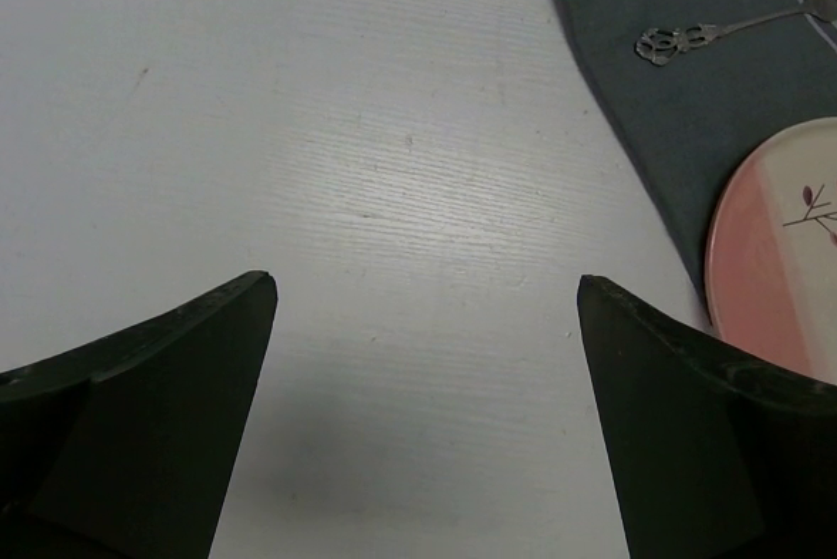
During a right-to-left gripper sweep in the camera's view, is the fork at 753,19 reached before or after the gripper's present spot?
before

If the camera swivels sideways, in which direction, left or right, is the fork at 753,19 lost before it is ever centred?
left

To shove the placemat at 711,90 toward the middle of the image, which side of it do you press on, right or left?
right

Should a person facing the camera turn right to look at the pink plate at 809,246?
no

